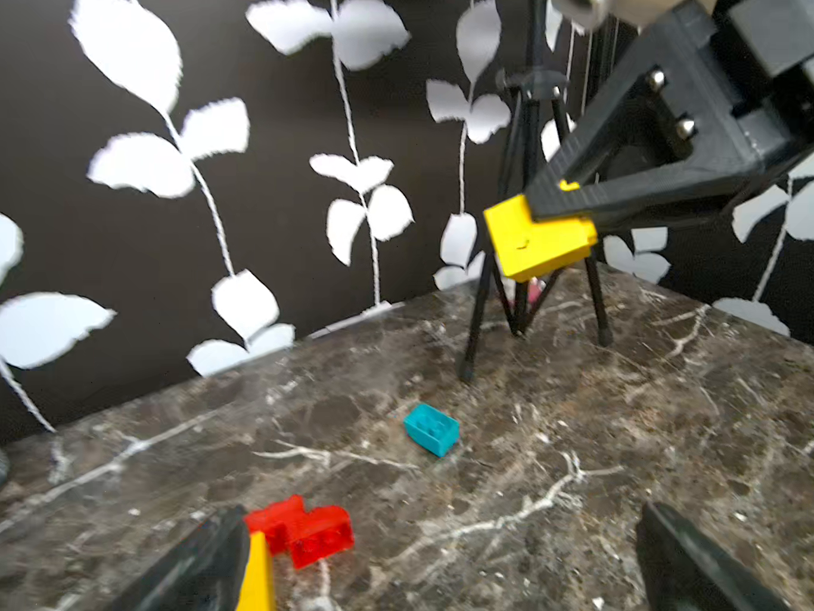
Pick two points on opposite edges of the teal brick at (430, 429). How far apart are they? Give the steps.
Physical size ≈ 5.7 cm
Edge pixels: (407, 415), (454, 443)
Apparent size = sqrt((454 - 407)^2 + (443 - 415)^2) = 55 px
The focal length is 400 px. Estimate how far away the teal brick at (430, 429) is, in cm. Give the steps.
Distance = focal length * physical size / apparent size = 400 * 5.7 / 55 = 41.5 cm
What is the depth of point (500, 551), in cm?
31.8
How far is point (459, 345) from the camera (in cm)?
55.9
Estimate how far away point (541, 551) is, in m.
0.32
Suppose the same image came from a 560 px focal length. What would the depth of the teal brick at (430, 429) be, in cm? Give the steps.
Distance = focal length * physical size / apparent size = 560 * 5.7 / 55 = 58.0 cm
